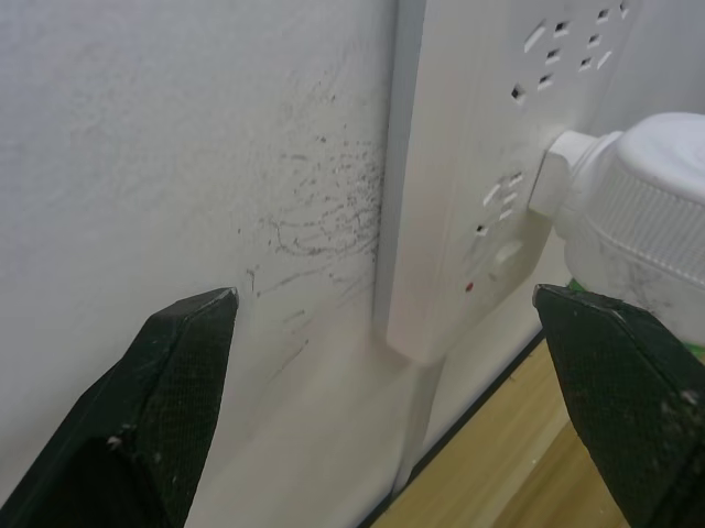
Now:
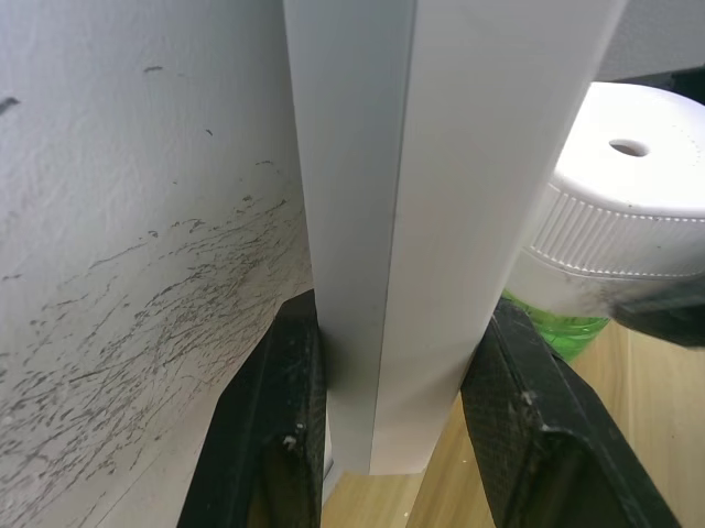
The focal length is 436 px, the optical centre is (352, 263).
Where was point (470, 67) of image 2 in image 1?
out of view
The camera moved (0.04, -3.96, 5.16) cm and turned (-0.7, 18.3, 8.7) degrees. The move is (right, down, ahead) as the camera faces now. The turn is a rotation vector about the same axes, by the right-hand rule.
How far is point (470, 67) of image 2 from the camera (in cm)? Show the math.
Match in image 1: out of view, so can't triangulate
Depth ~ 4.5 cm
